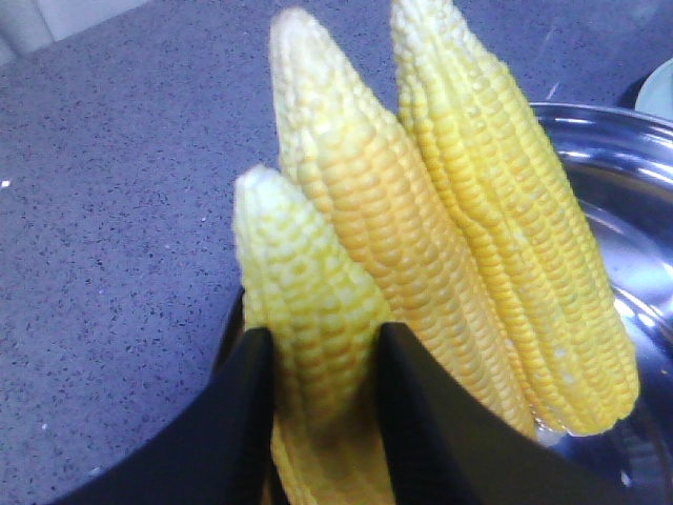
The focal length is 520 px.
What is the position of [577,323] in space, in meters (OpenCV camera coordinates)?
(0.083, 0.031, 0.173)

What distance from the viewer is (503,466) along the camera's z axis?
0.07 metres

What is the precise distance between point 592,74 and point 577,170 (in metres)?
0.23

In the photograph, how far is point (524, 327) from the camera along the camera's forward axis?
171 mm

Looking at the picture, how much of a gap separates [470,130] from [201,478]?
11.6cm

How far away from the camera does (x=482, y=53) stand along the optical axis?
0.478 feet

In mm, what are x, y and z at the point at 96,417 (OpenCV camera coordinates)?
(-118, 97, 273)

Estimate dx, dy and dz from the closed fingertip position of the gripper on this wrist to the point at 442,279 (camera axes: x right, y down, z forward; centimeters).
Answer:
(3.1, -1.7, 2.0)

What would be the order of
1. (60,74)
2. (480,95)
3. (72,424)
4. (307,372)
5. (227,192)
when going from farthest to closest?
(60,74) > (227,192) > (72,424) > (480,95) > (307,372)

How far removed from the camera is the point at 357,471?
0.12 metres

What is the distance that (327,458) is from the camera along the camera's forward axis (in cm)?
11.7

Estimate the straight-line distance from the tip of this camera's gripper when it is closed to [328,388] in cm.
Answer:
0.9

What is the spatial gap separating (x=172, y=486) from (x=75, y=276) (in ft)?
0.92

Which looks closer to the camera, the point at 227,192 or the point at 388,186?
the point at 388,186

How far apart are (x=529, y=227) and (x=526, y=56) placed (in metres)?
0.30

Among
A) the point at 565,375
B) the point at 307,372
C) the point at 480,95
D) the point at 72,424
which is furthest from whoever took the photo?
the point at 72,424

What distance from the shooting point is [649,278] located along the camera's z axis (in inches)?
8.89

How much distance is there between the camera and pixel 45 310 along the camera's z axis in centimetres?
30.1

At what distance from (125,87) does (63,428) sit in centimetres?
23.7

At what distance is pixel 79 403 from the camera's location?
0.28m

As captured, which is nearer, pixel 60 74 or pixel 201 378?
pixel 201 378

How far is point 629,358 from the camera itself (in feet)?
0.61

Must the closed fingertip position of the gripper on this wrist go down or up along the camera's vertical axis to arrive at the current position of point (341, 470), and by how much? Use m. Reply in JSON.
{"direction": "down", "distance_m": 0.024}

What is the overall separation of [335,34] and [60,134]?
0.716 ft

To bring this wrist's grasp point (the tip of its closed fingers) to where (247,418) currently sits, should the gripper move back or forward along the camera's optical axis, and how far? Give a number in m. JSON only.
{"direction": "back", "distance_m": 0.039}

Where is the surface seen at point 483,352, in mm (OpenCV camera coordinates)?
(47, 36, 155)

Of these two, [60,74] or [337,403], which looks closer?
[337,403]
